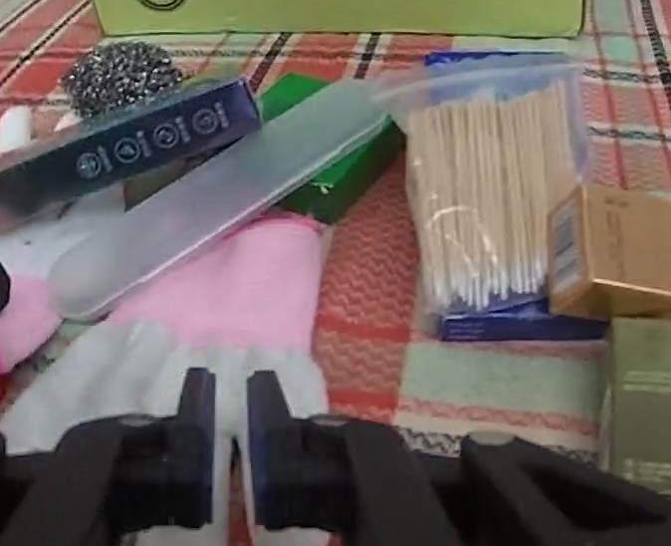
> What's the range from the camera to pixel (285,184)?
[A] 5.3 centimeters [B] 11.6 centimeters [C] 25.5 centimeters [D] 56.1 centimeters
C
> Is the steel scourer near (124,80) located more distant from the camera compared to the olive carton near (652,399)?
[A] Yes [B] No
A
> Between the steel scourer near (124,80) and the olive carton near (652,399), how far is it?
[A] 16.3 centimeters [B] 11.2 centimeters [C] 7.7 centimeters [D] 23.8 centimeters
D
> Which of pixel (460,136) or pixel (607,48) is the shorter distance from the camera?
[A] pixel (460,136) [B] pixel (607,48)
A
> I want to know how far pixel (57,185) is from the camera.
[A] 52.4 centimeters [B] 5.4 centimeters [C] 11.6 centimeters [D] 24.6 centimeters
D
> Estimate how far from the lens pixel (170,245) is.
[A] 60.6 centimeters [B] 38.3 centimeters [C] 24.2 centimeters
C
> how far pixel (460,136) from pixel (607,48)
[A] 8.9 centimeters [B] 17.6 centimeters
B
> i need the depth for pixel (548,443)
[A] 41.9 centimeters [B] 9.7 centimeters [C] 20.2 centimeters [D] 87.0 centimeters
C
